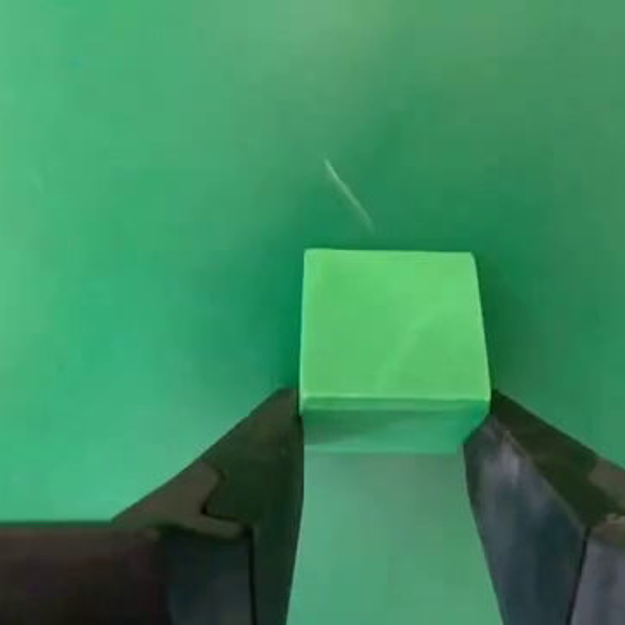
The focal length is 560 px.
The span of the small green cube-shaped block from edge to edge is 3.0 cm.
